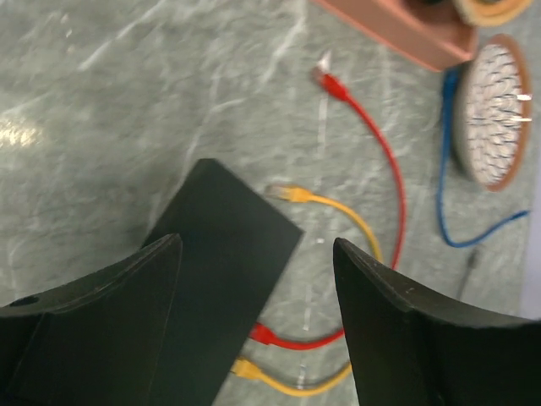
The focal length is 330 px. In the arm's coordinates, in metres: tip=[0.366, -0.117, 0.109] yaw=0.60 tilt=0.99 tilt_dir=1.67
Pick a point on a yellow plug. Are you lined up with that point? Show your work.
Yellow plug: pixel (286, 192)
Going straight down, the gripper lands at: (190, 226)
Offset right in the picture ≈ 0.090 m
Offset up in the picture ≈ 0.021 m
Picture right, in the arm's axes = (cos(yaw), sin(yaw)) = (cos(0.60), sin(0.60)) = (0.825, 0.565)
Picture up, in the arm's axes = (-sin(yaw), cos(yaw)) = (-0.565, 0.825)
Move = offset right × picture right + offset up × picture up = 0.090 × (0.825, 0.565) + 0.021 × (-0.565, 0.825) = (0.062, 0.068) m
Goal = tip + move = (0.366, -0.117) + (0.062, 0.068) = (0.428, -0.049) m
Distance to move = √(0.062² + 0.068²) = 0.092 m
Lined up (within 0.02 m)? 0.092 ≥ 0.02, so no
